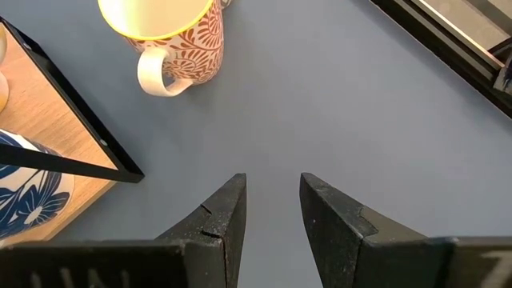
If this camera image were flipped horizontally twice, which side of the red-patterned mug at (172,36) would the blue-patterned mug at (28,201) be on: right or left?

Left.

Suppose this picture is shown in a mirrored, selfie-style preview. Does the red-patterned mug at (172,36) appear on the left or right side of the blue-patterned mug at (28,201)?

Left.

